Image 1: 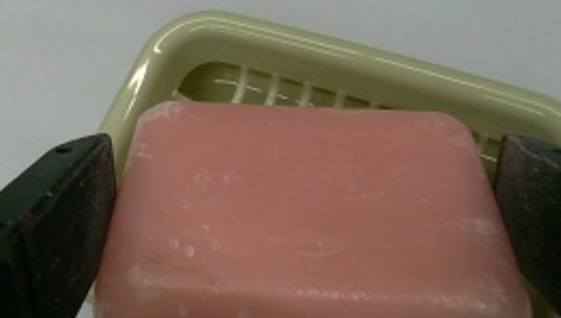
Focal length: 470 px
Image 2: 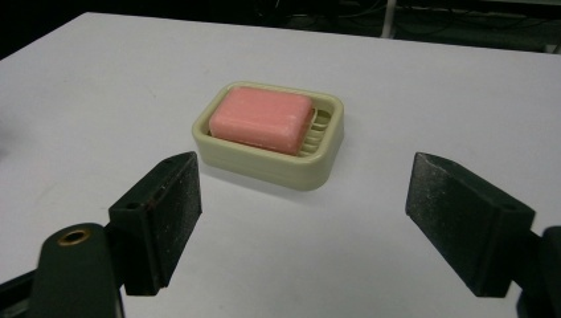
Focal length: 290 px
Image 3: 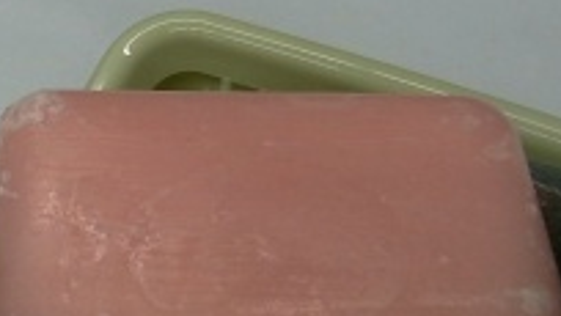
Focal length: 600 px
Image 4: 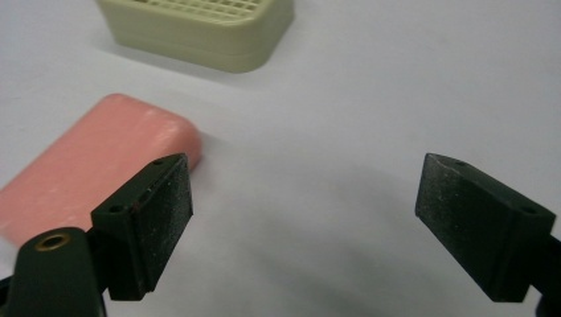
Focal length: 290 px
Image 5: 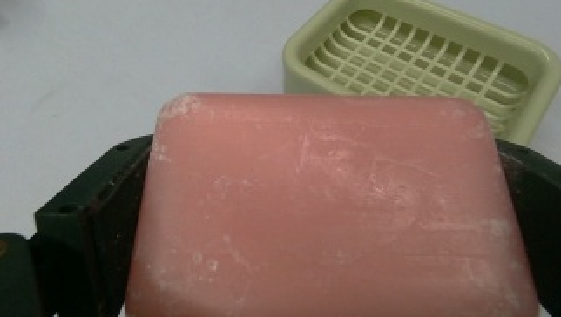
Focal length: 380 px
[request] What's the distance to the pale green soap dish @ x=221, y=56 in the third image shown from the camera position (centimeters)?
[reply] 14.3
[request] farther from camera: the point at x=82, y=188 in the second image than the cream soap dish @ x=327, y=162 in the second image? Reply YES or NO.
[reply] YES
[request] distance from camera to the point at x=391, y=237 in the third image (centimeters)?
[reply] 7.6
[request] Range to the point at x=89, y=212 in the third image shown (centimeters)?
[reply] 7.3
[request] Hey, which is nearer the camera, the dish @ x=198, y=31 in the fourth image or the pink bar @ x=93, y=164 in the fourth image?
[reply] pink bar
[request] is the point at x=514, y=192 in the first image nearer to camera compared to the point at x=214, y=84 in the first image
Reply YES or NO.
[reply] YES
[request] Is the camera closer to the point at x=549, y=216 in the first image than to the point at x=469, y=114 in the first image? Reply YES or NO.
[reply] YES
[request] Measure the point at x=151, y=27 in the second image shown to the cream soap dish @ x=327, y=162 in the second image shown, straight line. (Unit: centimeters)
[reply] 41.5
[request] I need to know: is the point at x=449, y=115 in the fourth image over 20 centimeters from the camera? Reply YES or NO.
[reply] NO
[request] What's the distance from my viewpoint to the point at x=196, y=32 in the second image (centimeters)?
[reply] 44.1
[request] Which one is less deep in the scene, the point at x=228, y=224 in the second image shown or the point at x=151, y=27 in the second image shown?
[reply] point at x=228, y=224 in the second image shown
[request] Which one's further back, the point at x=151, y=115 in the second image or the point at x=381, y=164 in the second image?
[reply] point at x=151, y=115 in the second image
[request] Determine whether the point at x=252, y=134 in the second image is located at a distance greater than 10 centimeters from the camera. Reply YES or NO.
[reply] YES
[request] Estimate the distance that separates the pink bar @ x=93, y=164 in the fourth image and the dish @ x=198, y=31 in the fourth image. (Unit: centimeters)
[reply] 9.7
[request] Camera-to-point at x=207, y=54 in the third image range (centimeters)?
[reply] 14.3
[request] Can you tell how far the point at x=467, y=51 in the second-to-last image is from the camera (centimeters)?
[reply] 19.1
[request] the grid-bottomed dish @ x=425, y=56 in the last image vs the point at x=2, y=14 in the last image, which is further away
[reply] point at x=2, y=14 in the last image
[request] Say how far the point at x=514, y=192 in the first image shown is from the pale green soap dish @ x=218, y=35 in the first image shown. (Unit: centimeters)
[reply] 8.5
